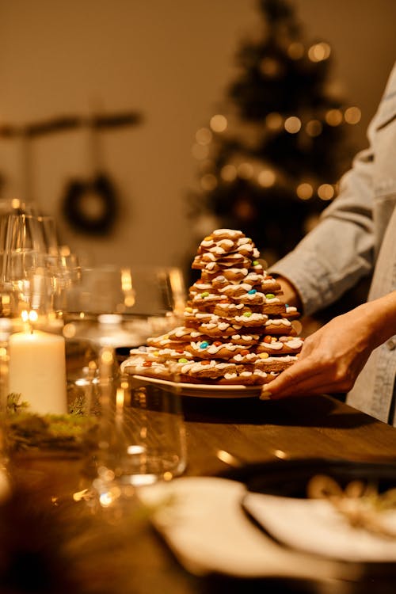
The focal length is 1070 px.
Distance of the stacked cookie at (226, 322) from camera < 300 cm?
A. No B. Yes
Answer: B. Yes
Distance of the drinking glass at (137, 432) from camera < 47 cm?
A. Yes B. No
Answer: B. No
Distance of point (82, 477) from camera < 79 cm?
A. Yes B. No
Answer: B. No
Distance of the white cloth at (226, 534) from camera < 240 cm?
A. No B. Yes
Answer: B. Yes
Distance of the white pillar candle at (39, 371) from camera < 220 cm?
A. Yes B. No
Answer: A. Yes
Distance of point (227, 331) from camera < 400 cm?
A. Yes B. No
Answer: A. Yes
